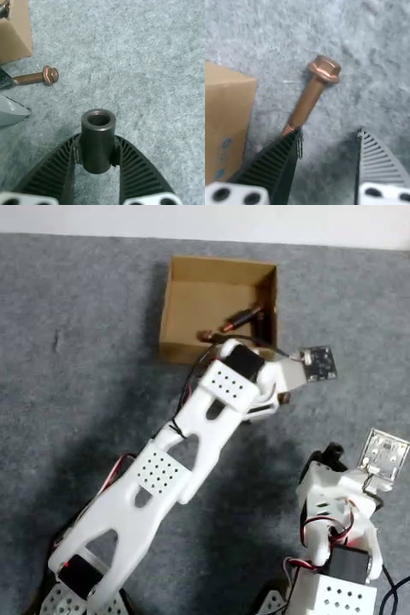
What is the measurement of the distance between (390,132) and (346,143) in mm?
27

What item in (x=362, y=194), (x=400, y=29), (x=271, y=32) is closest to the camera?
(x=362, y=194)

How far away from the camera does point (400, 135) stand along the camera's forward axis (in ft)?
0.374

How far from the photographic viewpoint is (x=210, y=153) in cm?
10.5

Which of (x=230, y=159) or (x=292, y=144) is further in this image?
(x=230, y=159)

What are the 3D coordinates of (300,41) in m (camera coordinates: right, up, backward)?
(-0.004, 0.037, -0.119)

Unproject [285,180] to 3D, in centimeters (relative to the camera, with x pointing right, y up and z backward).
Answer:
(-1.1, -3.8, -9.3)

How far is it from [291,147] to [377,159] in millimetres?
44

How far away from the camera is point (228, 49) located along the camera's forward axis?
133mm

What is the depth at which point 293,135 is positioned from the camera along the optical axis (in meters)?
0.115

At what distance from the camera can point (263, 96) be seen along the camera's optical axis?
134mm

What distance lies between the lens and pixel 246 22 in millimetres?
126

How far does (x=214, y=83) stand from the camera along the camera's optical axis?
0.313 ft

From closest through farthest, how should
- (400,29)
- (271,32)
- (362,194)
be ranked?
1. (362,194)
2. (400,29)
3. (271,32)

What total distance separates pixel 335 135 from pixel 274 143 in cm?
4.2

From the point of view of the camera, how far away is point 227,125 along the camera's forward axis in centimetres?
11.1

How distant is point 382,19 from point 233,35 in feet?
0.306

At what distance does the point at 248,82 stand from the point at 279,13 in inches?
1.83

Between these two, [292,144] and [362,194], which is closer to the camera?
[362,194]

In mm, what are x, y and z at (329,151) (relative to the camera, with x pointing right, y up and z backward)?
(15, -33, -129)

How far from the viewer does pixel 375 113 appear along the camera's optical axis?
0.115 meters

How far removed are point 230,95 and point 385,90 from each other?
87 mm
